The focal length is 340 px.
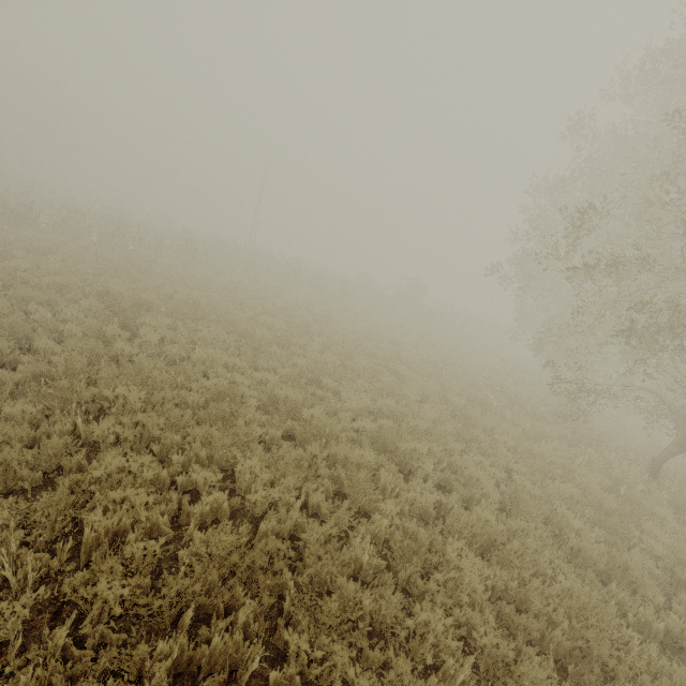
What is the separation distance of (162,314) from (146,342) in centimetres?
286

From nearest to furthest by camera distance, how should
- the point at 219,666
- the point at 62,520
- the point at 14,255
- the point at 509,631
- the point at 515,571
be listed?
1. the point at 219,666
2. the point at 62,520
3. the point at 509,631
4. the point at 515,571
5. the point at 14,255

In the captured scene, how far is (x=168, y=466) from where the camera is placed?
5316mm

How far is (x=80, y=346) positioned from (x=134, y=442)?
2.98 m

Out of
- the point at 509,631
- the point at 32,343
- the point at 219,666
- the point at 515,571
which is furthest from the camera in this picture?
the point at 32,343

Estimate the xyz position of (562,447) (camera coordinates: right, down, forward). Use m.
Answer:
(6.66, 3.17, 10.41)

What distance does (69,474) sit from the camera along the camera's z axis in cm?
450

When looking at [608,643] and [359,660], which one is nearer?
[359,660]

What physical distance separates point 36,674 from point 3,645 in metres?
0.71

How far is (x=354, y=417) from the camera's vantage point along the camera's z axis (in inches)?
350

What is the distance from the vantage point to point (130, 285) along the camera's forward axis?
43.4ft

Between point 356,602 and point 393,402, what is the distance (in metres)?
5.60

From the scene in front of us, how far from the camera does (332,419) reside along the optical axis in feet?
23.8

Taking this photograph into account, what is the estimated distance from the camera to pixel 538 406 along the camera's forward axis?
42.3ft

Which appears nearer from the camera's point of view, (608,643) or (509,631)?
(608,643)

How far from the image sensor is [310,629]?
3414 millimetres

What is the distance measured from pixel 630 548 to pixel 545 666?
179 inches

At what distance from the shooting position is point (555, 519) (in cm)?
702

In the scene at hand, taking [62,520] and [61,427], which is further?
[61,427]

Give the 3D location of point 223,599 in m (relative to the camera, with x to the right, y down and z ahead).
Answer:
(-1.18, 2.54, 3.39)

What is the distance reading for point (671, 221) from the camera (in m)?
11.1

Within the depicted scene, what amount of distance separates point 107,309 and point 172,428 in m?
6.39

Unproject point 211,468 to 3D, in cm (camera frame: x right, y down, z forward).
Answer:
(-198, 190, 517)
